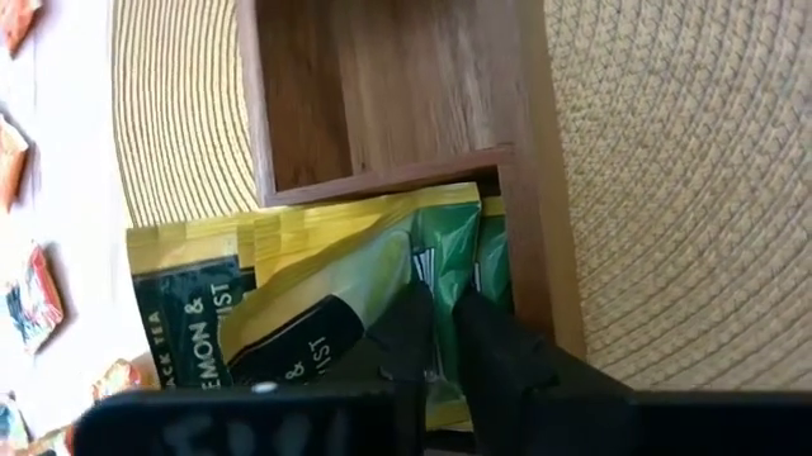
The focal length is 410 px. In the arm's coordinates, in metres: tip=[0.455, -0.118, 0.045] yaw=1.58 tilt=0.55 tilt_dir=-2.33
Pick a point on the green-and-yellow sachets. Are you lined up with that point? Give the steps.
Green-and-yellow sachets: at (317, 274)
Spot straight below the gripper: (476, 291)
Gap right in the image ≈ -0.023 m
Gap up in the image ≈ 0.009 m
Image right, in the arm's axes = (cos(yaw), sin(yaw)) = (cos(1.58), sin(1.58)) = (-0.009, 1.000)
Image up, in the arm's axes = (-sin(yaw), cos(yaw)) = (-1.000, -0.009)
Move = gap right * image right + gap up * image up = -0.023 * (-0.009, 1.000) + 0.009 * (-1.000, -0.009) = (-0.009, -0.023) m
New position = tip + move = (0.455, -0.118) + (-0.009, -0.023) = (0.446, -0.141) m
Length of the move = sqrt((-0.009)^2 + (-0.023)^2) = 0.025 m
Lined up (within 0.02 m)? 0.025 >= 0.02, so no
